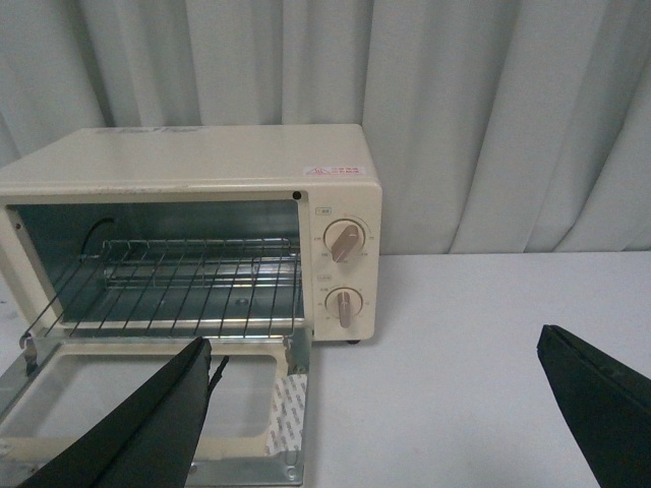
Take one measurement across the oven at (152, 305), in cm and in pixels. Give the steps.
True size ≈ 33.1 cm
Endpoints: (17, 305), (374, 305)
Size in the image = 374 − 17 = 357 px
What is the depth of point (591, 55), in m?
0.434
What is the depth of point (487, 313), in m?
0.489
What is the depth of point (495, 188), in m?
0.519
